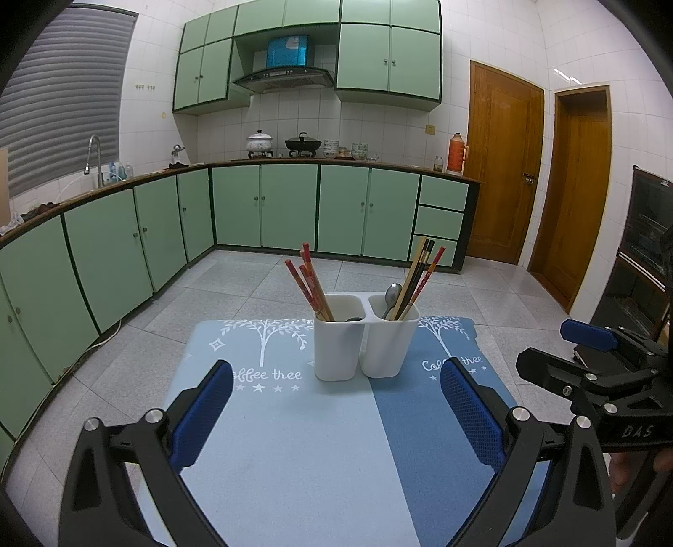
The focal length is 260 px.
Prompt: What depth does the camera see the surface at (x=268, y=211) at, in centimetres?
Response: about 194.4 centimetres

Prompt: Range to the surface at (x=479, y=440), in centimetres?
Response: about 7.2 centimetres

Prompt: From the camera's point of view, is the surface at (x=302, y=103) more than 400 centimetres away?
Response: no

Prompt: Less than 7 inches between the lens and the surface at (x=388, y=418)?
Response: no

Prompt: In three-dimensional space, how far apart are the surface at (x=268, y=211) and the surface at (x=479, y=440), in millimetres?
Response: about 2070 millimetres

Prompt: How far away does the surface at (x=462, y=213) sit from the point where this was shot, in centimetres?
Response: about 173.2 centimetres

